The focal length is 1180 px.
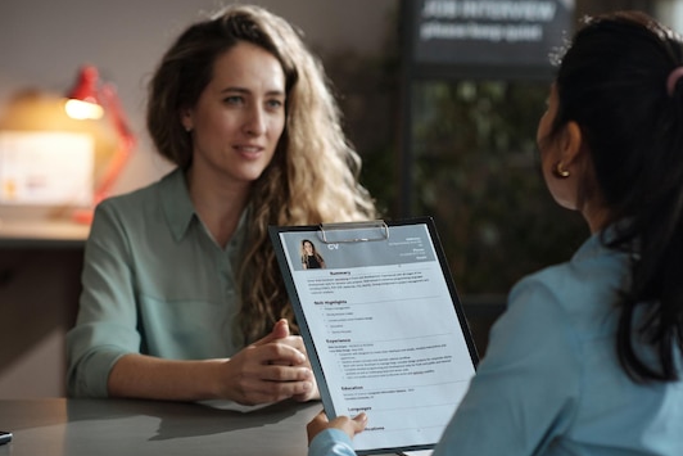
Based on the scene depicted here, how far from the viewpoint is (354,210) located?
2313mm

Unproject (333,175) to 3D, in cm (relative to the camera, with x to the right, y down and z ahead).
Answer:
(-2, -10, 231)

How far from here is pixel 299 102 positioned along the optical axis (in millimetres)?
2254

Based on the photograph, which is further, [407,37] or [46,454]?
[407,37]

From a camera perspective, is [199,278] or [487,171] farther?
[487,171]

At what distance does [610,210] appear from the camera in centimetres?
113

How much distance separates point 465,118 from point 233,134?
3964 mm

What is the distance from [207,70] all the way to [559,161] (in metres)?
1.15

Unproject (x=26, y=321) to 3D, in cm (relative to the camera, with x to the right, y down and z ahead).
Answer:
(-143, 42, 534)

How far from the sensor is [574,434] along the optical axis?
110 cm

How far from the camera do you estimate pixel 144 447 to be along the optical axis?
145 cm

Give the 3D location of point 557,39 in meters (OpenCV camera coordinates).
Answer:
(0.74, -0.64, 4.02)

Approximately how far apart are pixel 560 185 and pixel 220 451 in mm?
541

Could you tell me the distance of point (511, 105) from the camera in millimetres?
6018

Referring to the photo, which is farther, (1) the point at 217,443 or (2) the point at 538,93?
(2) the point at 538,93

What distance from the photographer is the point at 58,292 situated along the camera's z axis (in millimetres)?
5337

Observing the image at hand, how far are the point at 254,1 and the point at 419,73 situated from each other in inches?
78.4

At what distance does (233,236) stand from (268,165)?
0.57ft

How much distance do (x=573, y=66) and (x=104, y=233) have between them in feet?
3.81

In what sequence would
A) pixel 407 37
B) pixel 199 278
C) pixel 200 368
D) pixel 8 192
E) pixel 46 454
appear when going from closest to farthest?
pixel 46 454 < pixel 200 368 < pixel 199 278 < pixel 407 37 < pixel 8 192

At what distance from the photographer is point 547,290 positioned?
1.09 meters

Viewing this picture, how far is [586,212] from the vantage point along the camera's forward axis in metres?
1.18

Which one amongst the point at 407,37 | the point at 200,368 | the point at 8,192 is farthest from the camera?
the point at 8,192
